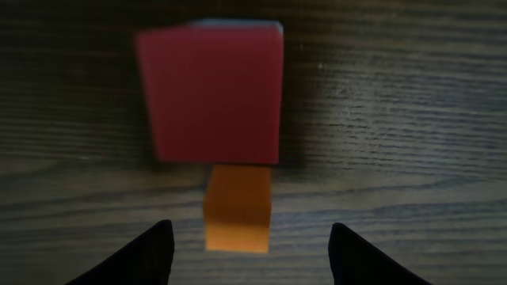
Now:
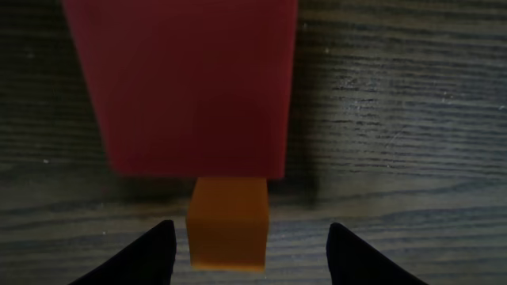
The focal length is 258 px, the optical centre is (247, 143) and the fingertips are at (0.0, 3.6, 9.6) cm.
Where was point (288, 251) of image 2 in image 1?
[290, 240]
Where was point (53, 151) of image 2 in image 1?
[90, 149]
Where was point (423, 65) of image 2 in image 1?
[402, 77]
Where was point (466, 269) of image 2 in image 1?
[454, 261]
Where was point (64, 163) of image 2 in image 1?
[98, 159]
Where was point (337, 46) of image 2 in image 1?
[328, 62]
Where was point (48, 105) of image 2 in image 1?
[89, 111]
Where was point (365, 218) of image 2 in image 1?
[358, 211]
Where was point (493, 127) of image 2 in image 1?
[467, 131]
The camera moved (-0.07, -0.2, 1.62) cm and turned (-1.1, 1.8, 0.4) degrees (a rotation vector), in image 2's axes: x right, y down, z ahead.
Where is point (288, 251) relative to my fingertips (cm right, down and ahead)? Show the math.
In image 1: (290, 240)
Lens distortion: small
With the camera's turn undone = (290, 240) rotated by (1.1, -1.8, -0.4) degrees = (282, 234)
Shift in y = 234 − 251 = -17 px
Pixels from centre = 234 − 143 = 91 px
Depth = (focal length × move down − pixels from centre × move ahead) / shift = (258 × (-0.2) − 91 × 1.62) / (-17) = (-51.6 − 147.42) / (-17) = -199.02 / (-17) = 11.7 cm
Right of the camera = (x − centre x) × depth / focal length = (288 − 247) × 11.7 / 258 = 1.9 cm
Down from the camera = (y − centre y) × depth / focal length = (251 − 143) × 11.7 / 258 = 4.9 cm
From the fingertips = (right, down, depth) − fingertips = (1.9, 4.9, 11.7) − (0.0, 3.6, 9.6) = (1.9, 1.3, 2.1) cm
Would closing now pinch that exact spot? no
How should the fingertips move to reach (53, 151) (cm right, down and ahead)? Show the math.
In image 1: (90, 149)
Lens distortion: small
With the camera's turn undone = (90, 149) rotated by (1.1, -1.8, -0.4) degrees = (79, 145)
Shift in x = 79 − 53 = 26 px
Pixels from centre = 79 − 247 = -168 px
Depth = (focal length × move right − pixels from centre × move ahead) / shift = (258 × (-0.07) − (-168) × 1.62) / 26 = (-18.06 − (-272.16)) / 26 = 254.1 / 26 = 9.8 cm
Right of the camera ≈ -7.5 cm
Down from the camera ≈ 0.3 cm
From the fingertips = (right, down, depth) − fingertips = (-7.5, 0.3, 9.8) − (0.0, 3.6, 9.6) = (-7.5, -3.3, 0.2) cm
Would closing now pinch that exact spot? no
